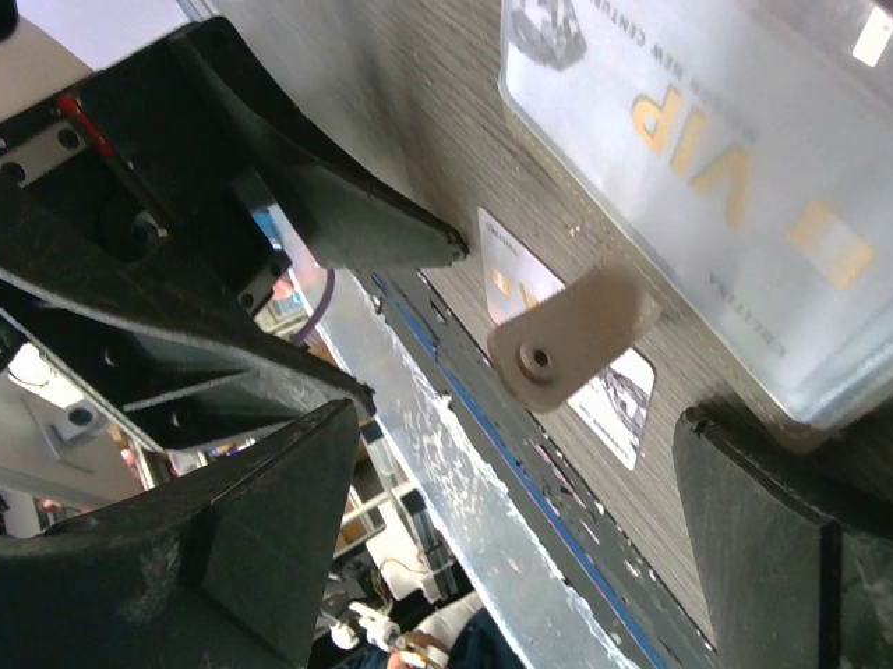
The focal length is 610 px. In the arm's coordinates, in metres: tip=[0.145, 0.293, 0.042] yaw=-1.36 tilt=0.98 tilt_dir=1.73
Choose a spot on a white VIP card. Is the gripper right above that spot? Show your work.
White VIP card: at (609, 403)
Spot straight below the gripper: (622, 355)
Offset right in the image ≈ -0.003 m
Offset up in the image ≈ -0.026 m
Image right, in the arm's axes = (cos(yaw), sin(yaw)) = (cos(-1.36), sin(-1.36)) = (0.209, -0.978)
Image up, in the arm's axes = (-sin(yaw), cos(yaw)) = (0.978, 0.209)
Move = offset right × image right + offset up × image up = -0.003 × (0.209, -0.978) + (-0.026) × (0.978, 0.209) = (-0.026, -0.002) m
New position = tip + move = (0.145, 0.293) + (-0.026, -0.002) = (0.119, 0.291) m
Distance to move = √((-0.026)² + (-0.002)²) = 0.026 m
Lined up (within 0.02 m)? 0.026 ≥ 0.02, so no
